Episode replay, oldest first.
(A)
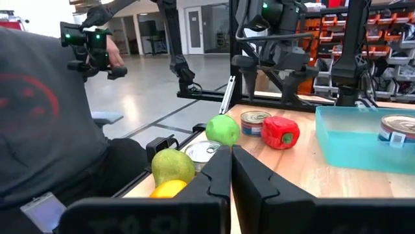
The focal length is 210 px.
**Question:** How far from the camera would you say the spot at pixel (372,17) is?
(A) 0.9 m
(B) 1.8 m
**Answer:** B

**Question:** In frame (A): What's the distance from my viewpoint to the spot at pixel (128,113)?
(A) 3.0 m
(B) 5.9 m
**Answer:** A

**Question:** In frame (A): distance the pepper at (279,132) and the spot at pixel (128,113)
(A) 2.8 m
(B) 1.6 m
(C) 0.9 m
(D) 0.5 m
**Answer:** A

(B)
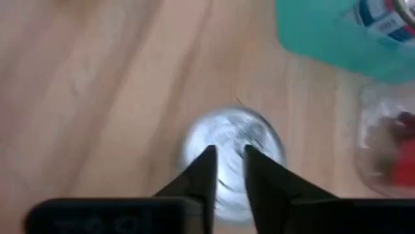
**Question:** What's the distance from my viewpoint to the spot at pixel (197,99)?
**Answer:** 0.2 m

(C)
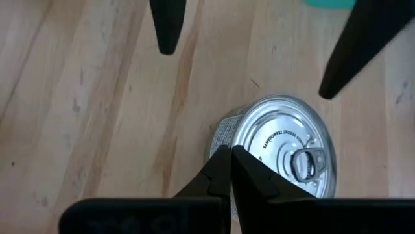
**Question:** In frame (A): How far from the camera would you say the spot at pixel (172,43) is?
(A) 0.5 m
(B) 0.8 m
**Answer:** B

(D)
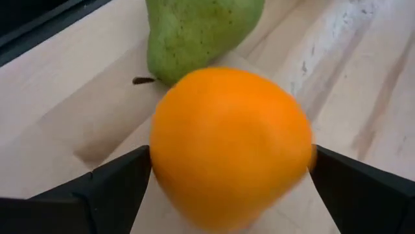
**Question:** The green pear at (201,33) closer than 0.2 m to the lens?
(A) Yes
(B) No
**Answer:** A

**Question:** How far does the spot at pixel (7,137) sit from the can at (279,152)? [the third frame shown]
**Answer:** 0.2 m

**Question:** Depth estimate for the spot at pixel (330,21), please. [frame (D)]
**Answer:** 0.2 m

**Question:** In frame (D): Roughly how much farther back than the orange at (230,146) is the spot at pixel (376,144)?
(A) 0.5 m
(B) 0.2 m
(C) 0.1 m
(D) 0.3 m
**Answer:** C

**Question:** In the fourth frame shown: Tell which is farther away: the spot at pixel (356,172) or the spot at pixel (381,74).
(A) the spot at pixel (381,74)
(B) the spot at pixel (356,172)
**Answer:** A

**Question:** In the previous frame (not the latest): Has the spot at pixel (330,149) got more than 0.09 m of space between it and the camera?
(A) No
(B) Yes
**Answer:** B

